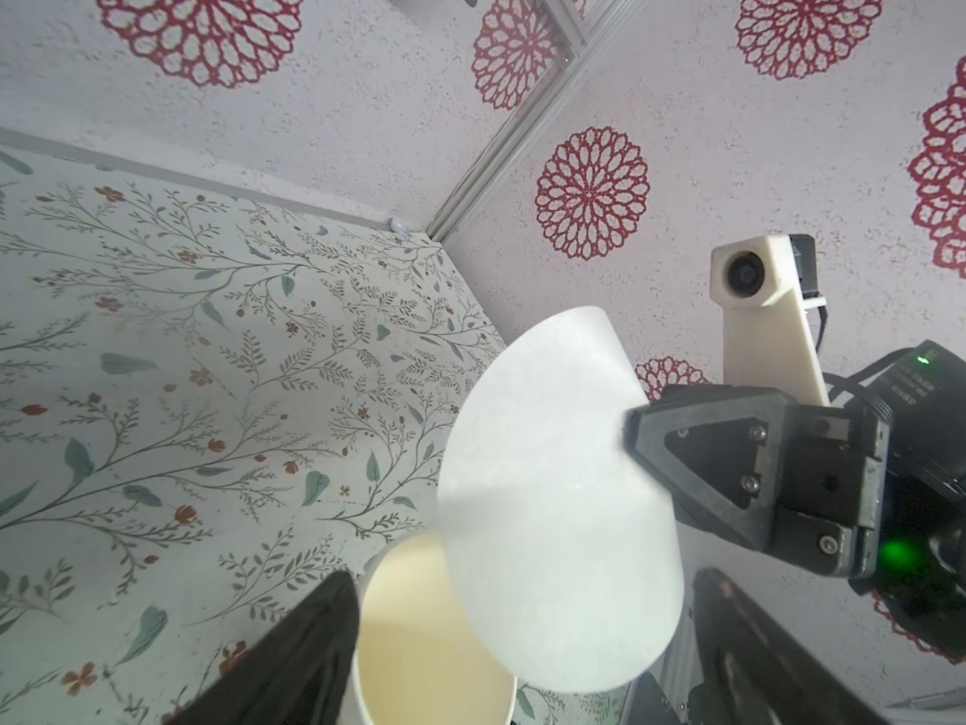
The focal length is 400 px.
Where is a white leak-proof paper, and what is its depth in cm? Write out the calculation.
Pixel: (558, 527)
Endpoints: (441, 535), (657, 483)
Apparent size = √((657 − 441)² + (535 − 483)²) = 222 px
Actual size ≈ 7.8 cm
Depth = focal length × actual size / apparent size = 400 × 7.8 / 222 = 14.1 cm
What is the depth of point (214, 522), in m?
0.28
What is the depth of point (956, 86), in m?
0.50
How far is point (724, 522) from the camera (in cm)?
15.6
